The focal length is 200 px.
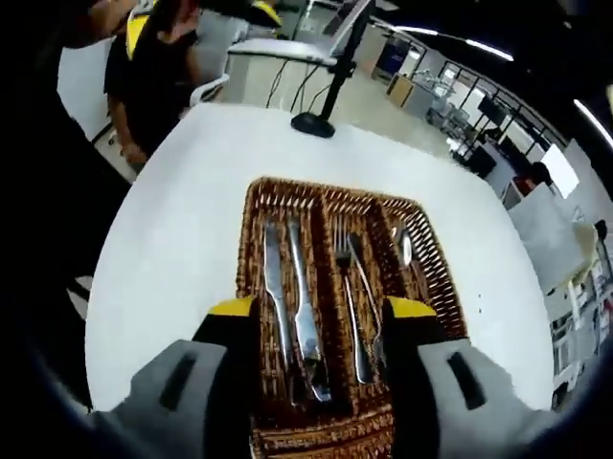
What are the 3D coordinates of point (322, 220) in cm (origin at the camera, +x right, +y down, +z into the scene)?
(0.6, 0.8, 22.9)

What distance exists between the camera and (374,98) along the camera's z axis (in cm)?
410.5

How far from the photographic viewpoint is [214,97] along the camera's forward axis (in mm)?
729

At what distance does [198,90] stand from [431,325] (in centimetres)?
93.9

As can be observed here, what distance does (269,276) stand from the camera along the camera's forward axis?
0.681ft

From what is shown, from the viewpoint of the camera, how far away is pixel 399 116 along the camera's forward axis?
3885 mm

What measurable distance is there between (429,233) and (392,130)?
3330 mm

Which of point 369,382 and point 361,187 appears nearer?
point 369,382

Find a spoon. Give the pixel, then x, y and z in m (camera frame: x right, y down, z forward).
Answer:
(405, 247), at (0.125, 0.048, 0.263)

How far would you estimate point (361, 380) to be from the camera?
15.1cm

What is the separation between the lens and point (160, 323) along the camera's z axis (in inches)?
5.37

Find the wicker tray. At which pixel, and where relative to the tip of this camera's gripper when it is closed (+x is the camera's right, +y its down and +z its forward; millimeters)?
(287, 196), offset (-47, -76, 124)

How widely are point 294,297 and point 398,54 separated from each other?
6672mm

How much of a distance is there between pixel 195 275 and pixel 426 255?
0.998 ft

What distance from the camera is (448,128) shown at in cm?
425.2

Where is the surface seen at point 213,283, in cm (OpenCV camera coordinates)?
(-11.0, 7.5, 18.7)

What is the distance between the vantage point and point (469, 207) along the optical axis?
478mm

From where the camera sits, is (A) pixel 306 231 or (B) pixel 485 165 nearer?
(A) pixel 306 231

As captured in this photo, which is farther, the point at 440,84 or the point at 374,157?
the point at 440,84
